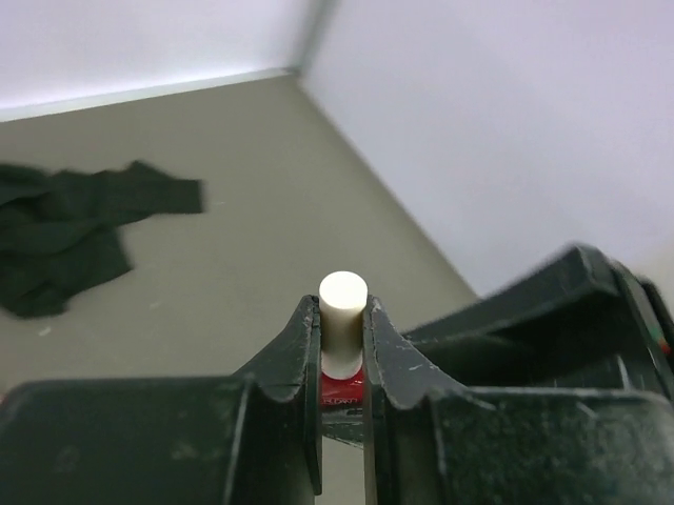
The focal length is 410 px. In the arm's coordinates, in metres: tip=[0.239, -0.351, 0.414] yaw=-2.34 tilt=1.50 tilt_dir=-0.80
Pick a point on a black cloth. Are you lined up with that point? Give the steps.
Black cloth: pixel (61, 249)
Where the gripper would land if lowered vertically: (194, 464)
Error right in the image ≈ -0.190 m
Error up in the image ≈ 0.186 m
Image right, in the arm's axes = (cos(yaw), sin(yaw)) = (cos(-2.34), sin(-2.34)) = (-0.696, -0.718)
Image up, in the arm's axes = (-sin(yaw), cos(yaw)) = (0.718, -0.696)
Move = error right × image right + error up × image up = -0.190 × (-0.696, -0.718) + 0.186 × (0.718, -0.696) = (0.266, 0.007) m
New position = tip + move = (0.239, -0.351) + (0.266, 0.007) = (0.505, -0.344) m
Length of the move = √(0.266² + 0.007²) = 0.266 m
Lined up (within 0.02 m)? 0.266 ≥ 0.02, so no
